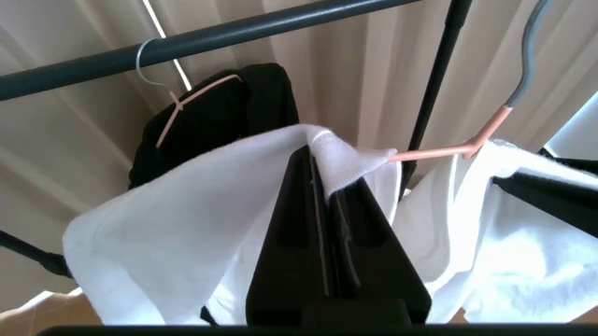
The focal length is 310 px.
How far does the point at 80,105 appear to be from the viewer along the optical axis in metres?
0.559

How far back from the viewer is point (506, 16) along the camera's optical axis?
691 millimetres

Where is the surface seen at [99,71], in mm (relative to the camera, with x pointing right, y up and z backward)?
(-212, 104, -320)

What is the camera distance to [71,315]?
1.239m

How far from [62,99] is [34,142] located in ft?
0.444

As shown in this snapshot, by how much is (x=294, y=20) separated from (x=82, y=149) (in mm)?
562

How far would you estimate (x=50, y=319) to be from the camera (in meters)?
1.222

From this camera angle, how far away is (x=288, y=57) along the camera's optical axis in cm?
65.8

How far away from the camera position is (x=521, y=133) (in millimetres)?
1242

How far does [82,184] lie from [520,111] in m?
1.407

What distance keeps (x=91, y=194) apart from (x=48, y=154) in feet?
0.550

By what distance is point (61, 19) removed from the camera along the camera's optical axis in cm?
43.8

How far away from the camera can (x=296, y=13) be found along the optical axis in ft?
1.117

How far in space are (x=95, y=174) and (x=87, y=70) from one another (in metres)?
0.482

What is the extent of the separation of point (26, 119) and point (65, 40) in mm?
196

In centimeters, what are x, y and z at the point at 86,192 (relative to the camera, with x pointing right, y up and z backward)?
(-53.3, -6.2, -75.4)

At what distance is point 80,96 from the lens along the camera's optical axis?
1.785ft

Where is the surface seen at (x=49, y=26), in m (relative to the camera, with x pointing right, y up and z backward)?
(-0.366, 0.210, -0.441)
